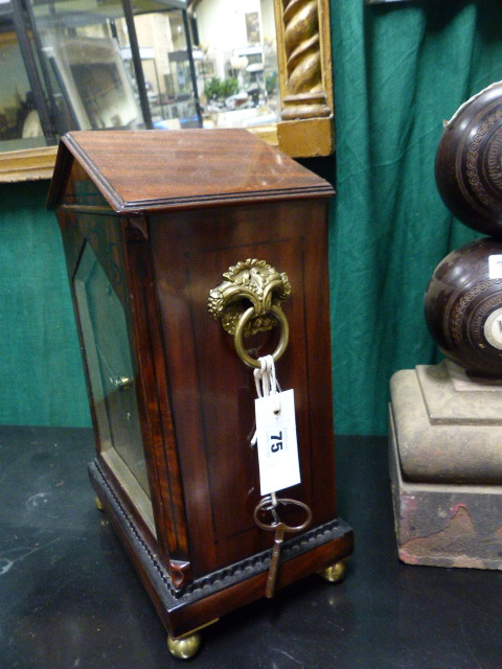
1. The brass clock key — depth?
58.4 cm
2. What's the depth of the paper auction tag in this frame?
57.4 cm
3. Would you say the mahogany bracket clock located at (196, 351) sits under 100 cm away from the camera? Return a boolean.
True
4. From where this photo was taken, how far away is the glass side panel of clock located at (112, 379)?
65.5 cm
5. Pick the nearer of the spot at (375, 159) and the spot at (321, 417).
The spot at (321, 417)
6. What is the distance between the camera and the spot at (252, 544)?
59.8 cm
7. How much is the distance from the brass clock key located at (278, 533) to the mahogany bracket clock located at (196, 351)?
15.1 cm
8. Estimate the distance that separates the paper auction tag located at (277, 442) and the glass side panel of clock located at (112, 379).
16.0 cm
